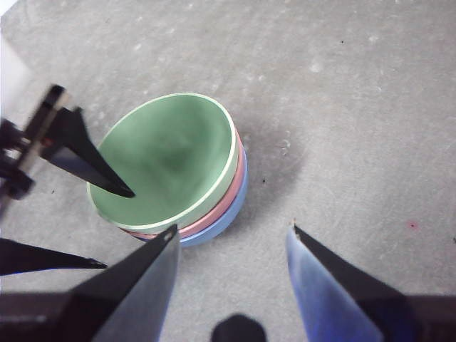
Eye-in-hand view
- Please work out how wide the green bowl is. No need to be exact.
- ~14 cm
